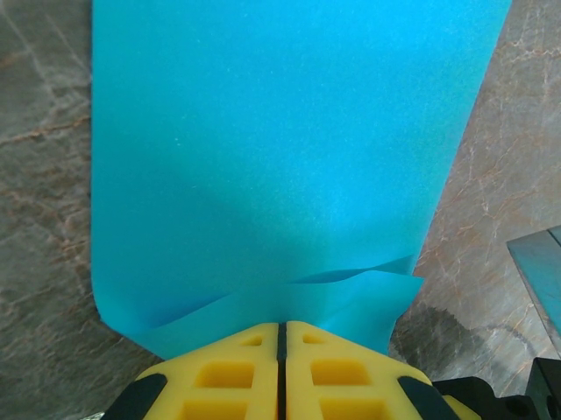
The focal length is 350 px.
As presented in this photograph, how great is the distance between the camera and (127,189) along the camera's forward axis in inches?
2.38

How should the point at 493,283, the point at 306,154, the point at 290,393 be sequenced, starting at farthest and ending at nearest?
the point at 493,283 → the point at 306,154 → the point at 290,393

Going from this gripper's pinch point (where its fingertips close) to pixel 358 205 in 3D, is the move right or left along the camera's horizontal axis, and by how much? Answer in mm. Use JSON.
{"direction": "right", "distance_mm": 21}

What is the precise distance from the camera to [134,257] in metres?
0.065

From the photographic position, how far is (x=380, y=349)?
12.2cm

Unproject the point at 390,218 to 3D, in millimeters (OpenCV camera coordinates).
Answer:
(34, 2, 102)

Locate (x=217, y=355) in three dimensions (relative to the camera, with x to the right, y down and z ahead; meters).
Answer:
(-0.012, 0.030, 0.071)

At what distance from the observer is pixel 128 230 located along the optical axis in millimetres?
63

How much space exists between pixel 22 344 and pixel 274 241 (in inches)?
2.05

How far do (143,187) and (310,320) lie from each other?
6.1 cm

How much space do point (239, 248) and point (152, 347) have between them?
0.028m

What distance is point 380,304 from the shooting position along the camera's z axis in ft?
0.371

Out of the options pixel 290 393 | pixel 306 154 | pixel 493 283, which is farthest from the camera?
pixel 493 283

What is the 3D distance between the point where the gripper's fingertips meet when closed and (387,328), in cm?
4.7

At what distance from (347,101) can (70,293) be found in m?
0.069

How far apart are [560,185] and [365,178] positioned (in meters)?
0.134

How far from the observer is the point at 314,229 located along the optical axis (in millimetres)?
87

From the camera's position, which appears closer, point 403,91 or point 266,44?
point 266,44

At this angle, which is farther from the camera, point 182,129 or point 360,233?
point 360,233

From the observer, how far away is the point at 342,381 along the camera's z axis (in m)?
0.071

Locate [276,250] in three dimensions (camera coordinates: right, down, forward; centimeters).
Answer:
(0.0, 1.0, 8.3)

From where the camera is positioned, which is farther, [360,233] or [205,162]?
[360,233]

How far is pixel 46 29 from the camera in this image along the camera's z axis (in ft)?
0.157

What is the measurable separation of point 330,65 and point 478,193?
8.5 centimetres

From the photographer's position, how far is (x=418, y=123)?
94 millimetres

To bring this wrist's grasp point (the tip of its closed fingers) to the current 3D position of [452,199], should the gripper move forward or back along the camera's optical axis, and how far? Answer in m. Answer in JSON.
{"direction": "forward", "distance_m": 0.024}

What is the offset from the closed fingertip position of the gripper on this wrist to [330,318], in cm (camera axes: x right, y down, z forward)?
(1.5, -0.3, 0.9)
